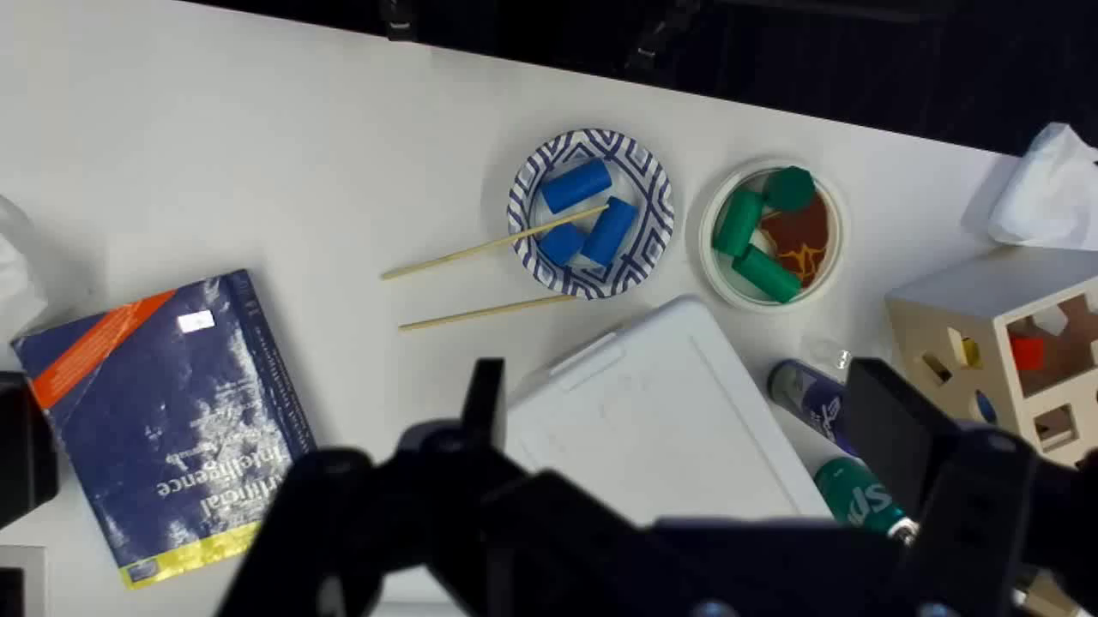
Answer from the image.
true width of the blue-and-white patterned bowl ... 6.0 inches
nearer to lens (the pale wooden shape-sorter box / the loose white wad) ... the pale wooden shape-sorter box
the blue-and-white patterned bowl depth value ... 22.8 inches
